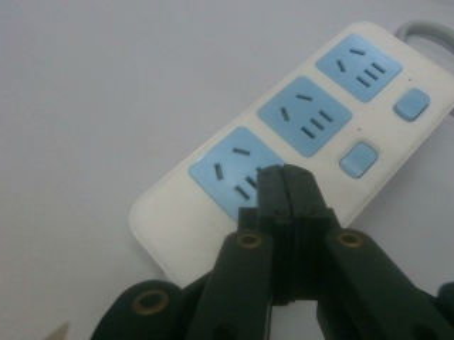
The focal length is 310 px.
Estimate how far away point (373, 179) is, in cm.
13.5
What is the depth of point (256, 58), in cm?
19.4
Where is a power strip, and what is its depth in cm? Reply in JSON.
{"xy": [344, 119], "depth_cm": 14.5}
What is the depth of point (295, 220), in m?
0.079
